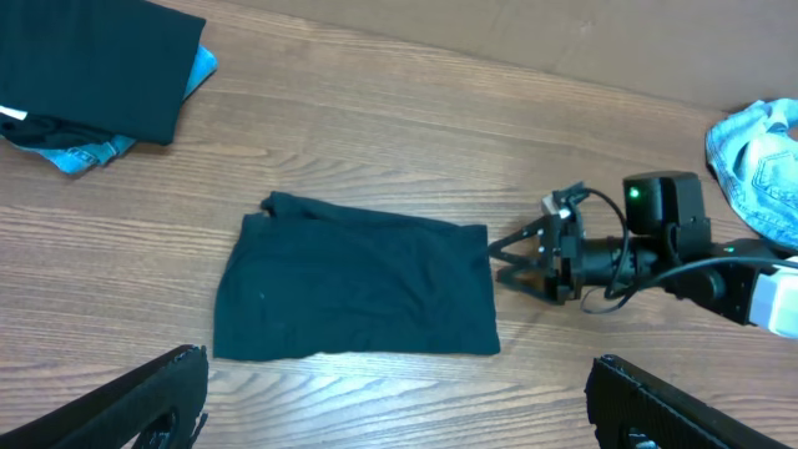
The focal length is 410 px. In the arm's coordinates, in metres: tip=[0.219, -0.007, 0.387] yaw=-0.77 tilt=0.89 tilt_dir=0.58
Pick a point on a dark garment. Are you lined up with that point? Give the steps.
Dark garment: at (350, 280)
Spot straight below the gripper: (307, 391)
Offset right in the picture ≈ 0.040 m
Offset up in the picture ≈ 0.128 m
Picture right, in the arm's axes = (cos(yaw), sin(yaw)) = (cos(-0.77), sin(-0.77)) = (0.718, -0.696)
Picture up, in the arm's axes = (-sin(yaw), cos(yaw)) = (0.696, 0.718)
Move = offset right * picture right + offset up * picture up = 0.040 * (0.718, -0.696) + 0.128 * (0.696, 0.718) = (0.118, 0.064) m
New position = tip + move = (0.219, -0.007) + (0.118, 0.064) = (0.337, 0.057) m
Length of the move = sqrt(0.118^2 + 0.064^2) = 0.134 m
Lined up (within 0.02 m)? 0.134 >= 0.02, so no
